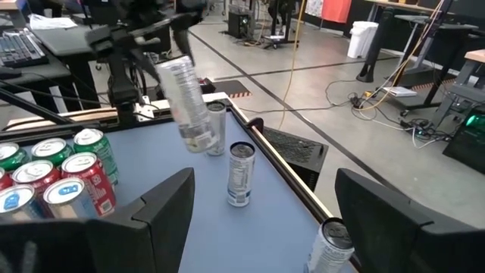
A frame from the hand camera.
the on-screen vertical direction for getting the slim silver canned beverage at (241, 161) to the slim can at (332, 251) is down
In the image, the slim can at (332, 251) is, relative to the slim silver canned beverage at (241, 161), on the right.
